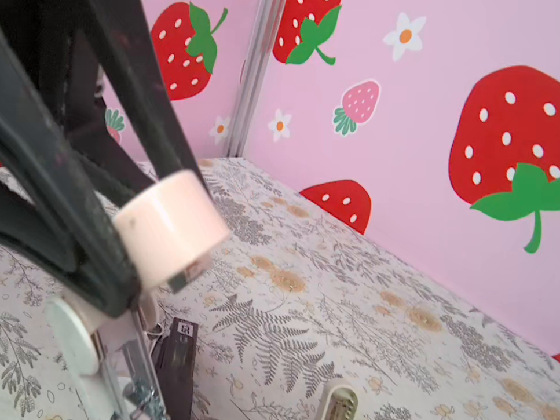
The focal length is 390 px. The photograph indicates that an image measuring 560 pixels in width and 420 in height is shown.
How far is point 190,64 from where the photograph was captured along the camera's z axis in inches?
30.15

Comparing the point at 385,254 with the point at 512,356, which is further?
the point at 385,254

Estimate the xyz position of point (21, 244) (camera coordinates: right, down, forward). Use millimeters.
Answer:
(-63, 8, 83)

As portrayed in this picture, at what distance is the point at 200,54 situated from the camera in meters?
0.774

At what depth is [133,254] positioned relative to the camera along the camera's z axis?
6.9 centimetres

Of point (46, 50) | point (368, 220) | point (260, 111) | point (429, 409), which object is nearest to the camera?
point (46, 50)

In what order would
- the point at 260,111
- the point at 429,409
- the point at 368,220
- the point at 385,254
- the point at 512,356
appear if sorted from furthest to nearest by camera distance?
the point at 260,111 > the point at 368,220 > the point at 385,254 > the point at 512,356 > the point at 429,409

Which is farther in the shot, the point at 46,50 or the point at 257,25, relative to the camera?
the point at 257,25

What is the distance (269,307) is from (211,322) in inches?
3.23

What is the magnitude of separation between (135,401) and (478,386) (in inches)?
17.72

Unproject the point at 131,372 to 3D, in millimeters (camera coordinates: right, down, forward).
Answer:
(-39, 41, 96)

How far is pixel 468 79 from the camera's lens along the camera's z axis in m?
0.648

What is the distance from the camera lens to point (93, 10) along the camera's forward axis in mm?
85

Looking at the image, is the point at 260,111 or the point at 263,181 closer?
the point at 263,181

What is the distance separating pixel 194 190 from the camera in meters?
0.074

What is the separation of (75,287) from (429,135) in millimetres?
669

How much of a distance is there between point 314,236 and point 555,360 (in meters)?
0.314

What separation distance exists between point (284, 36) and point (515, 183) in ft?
1.567

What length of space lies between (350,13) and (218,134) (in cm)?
33.4

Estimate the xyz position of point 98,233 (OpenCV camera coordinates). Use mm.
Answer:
(-34, 4, 68)

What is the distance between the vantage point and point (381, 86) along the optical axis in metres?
0.727

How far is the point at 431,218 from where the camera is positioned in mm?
686

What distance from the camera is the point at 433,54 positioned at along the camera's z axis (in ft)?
2.210
